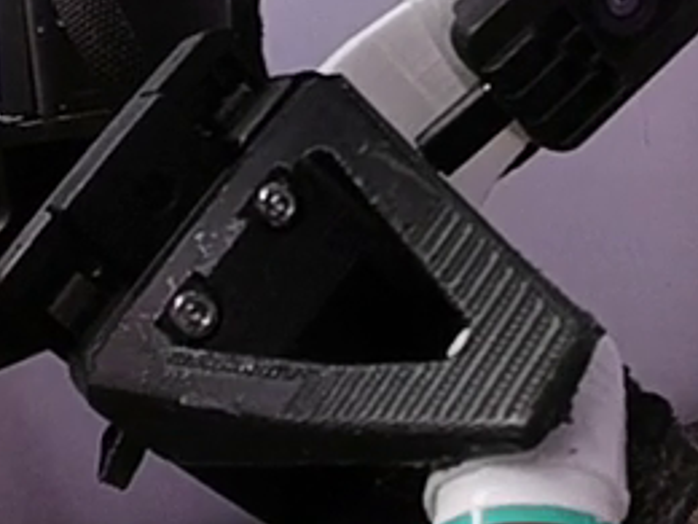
> Quick sanity check: point column 189, row 189 more than 200 millimeters out from the camera?
no
> Quick one: depth of point column 318, row 291, in millimetres? Tell me briefly.
Approximately 143 millimeters.
> How far is point column 369, row 92 from me, looking through this camera, in millimetres? Tell me briefly.
Roughly 188 millimeters from the viewpoint.
> Kindly provide the distance between point column 369, row 92 and point column 189, row 189. I need it in millimetres. Tell me briefly.
47 millimeters
> Between point column 14, row 377 and point column 302, row 353, what's closest to the camera? Tell me briefly.
Point column 302, row 353.
> Where along the depth axis is point column 183, row 460, counting from the camera, in millimetres? Tell me briefly.
The camera is 139 millimeters from point column 183, row 460.
> Need depth of point column 202, row 390 from the camera. I need it in millimetres. Tell me briefly.
125 millimeters or so.
